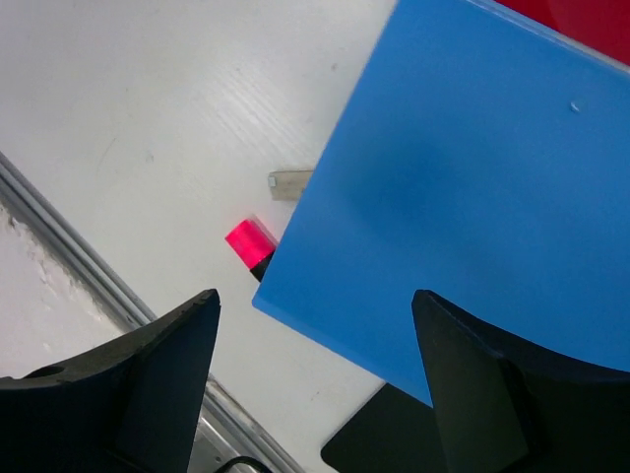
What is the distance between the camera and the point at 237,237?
approximately 29.5 centimeters
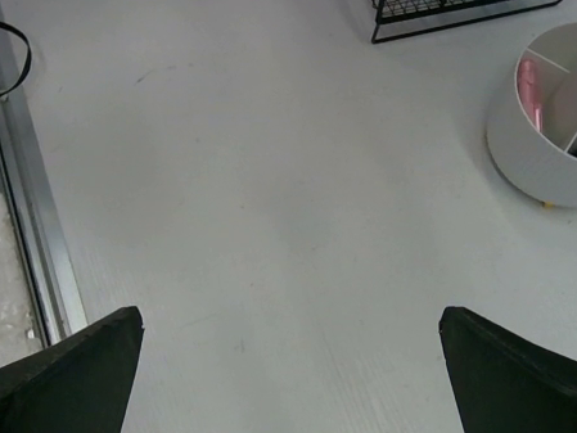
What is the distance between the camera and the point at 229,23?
approximately 56.0 centimeters
